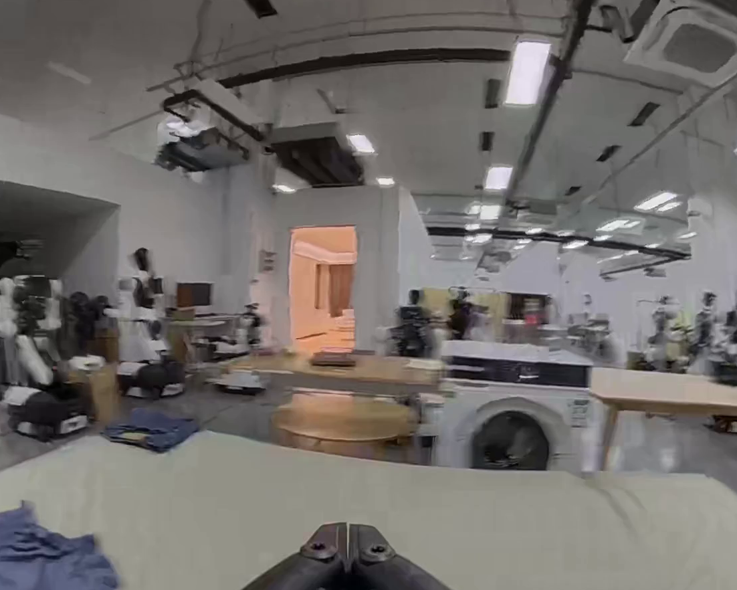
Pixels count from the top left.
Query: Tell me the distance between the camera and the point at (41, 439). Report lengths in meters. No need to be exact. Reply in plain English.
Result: The distance from the camera to the point at (41, 439) is 1.9m.
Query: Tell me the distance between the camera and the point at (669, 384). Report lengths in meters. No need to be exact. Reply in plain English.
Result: The distance from the camera to the point at (669, 384) is 1.4m.
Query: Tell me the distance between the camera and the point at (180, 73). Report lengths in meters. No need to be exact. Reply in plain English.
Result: The distance from the camera to the point at (180, 73) is 4.4m.
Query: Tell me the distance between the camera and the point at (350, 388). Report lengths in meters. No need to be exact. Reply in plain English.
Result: The distance from the camera to the point at (350, 388) is 1.5m.
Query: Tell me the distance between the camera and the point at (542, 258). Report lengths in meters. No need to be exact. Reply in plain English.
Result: The distance from the camera to the point at (542, 258) is 7.3m.
